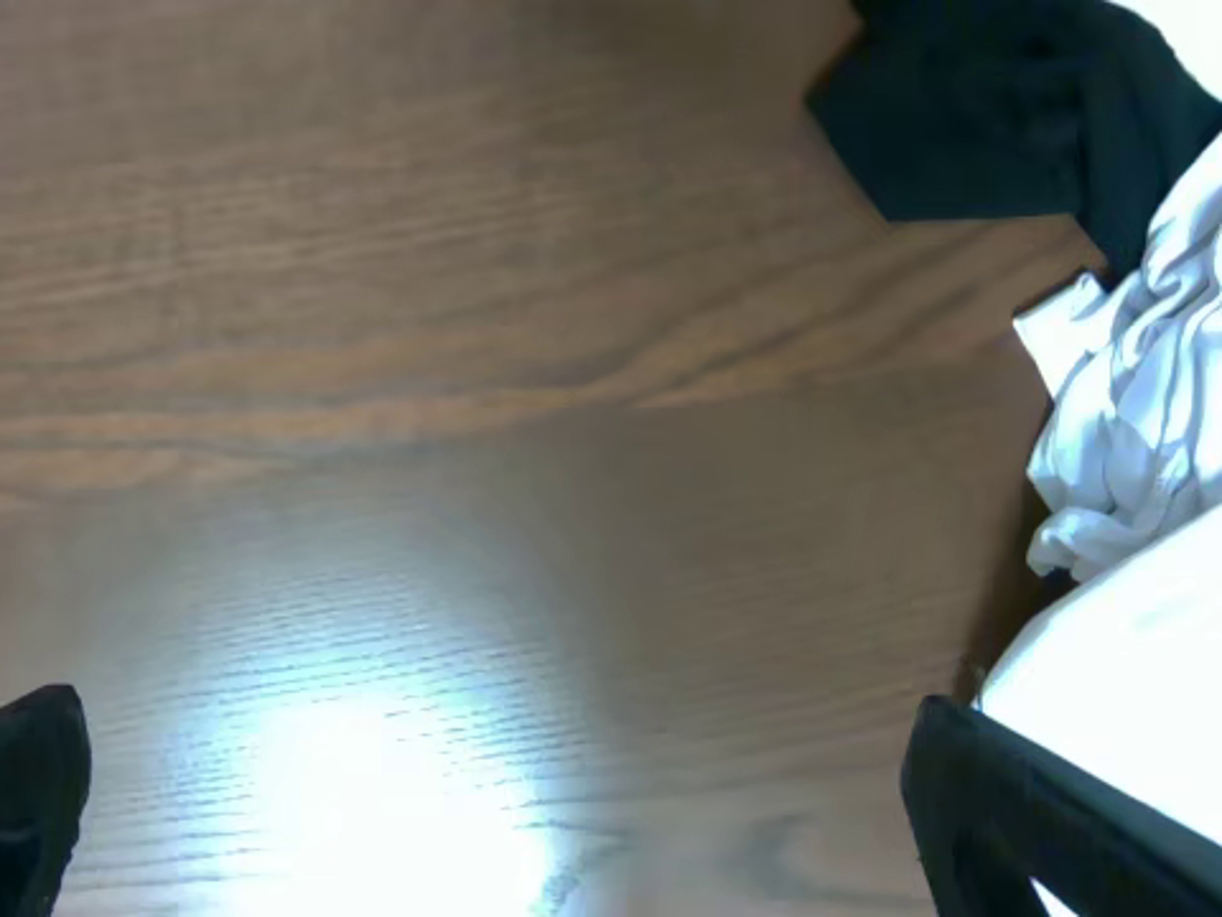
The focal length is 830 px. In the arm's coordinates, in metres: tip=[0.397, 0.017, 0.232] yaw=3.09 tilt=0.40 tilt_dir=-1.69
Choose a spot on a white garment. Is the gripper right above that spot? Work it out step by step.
White garment: pixel (1179, 355)
Where the gripper would land: (481, 520)
Gap right in the picture ≈ 0.251 m
Gap up in the picture ≈ 0.066 m
Picture right, in the arm's axes = (cos(yaw), sin(yaw)) = (cos(3.09), sin(3.09)) = (-0.999, 0.052)
Picture up, in the arm's axes = (-sin(yaw), cos(yaw)) = (-0.052, -0.999)
Move = gap right × picture right + gap up × picture up = 0.251 × (-0.999, 0.052) + 0.066 × (-0.052, -0.999) = (-0.254, -0.053) m
New position = tip + move = (0.397, 0.017) + (-0.254, -0.053) = (0.143, -0.036) m
Distance to move = √((-0.254)² + (-0.053)²) = 0.259 m
Lined up (within 0.02 m)? 0.259 ≥ 0.02, so no
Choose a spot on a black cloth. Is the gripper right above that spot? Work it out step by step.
Black cloth: pixel (1004, 105)
Where the gripper would land: (481, 520)
Gap right in the picture ≈ 0.197 m
Gap up in the picture ≈ 0.161 m
Picture right, in the arm's axes = (cos(yaw), sin(yaw)) = (cos(3.09), sin(3.09)) = (-0.999, 0.052)
Picture up, in the arm's axes = (-sin(yaw), cos(yaw)) = (-0.052, -0.999)
Move = gap right × picture right + gap up × picture up = 0.197 × (-0.999, 0.052) + 0.161 × (-0.052, -0.999) = (-0.205, -0.151) m
New position = tip + move = (0.397, 0.017) + (-0.205, -0.151) = (0.192, -0.134) m
Distance to move = √((-0.205)² + (-0.151)²) = 0.255 m
Lined up (within 0.02 m)? 0.255 ≥ 0.02, so no
